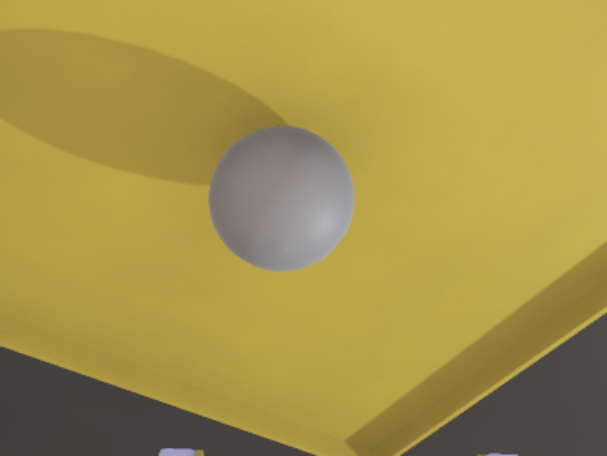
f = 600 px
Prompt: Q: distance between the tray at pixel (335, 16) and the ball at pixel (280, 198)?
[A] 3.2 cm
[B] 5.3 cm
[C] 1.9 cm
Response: B

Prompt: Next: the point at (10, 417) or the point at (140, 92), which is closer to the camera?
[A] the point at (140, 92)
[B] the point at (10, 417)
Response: A

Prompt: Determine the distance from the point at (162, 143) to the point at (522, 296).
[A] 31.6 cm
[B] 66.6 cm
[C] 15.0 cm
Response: C

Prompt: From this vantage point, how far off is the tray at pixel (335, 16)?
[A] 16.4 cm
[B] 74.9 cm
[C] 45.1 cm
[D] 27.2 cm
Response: A

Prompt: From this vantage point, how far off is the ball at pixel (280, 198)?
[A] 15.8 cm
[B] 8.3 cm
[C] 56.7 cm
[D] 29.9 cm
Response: A

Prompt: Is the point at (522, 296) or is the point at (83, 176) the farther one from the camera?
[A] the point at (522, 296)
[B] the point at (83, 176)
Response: A

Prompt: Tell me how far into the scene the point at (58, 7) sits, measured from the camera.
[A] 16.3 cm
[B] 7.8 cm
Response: A

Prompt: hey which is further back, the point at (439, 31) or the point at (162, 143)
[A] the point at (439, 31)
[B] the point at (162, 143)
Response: B

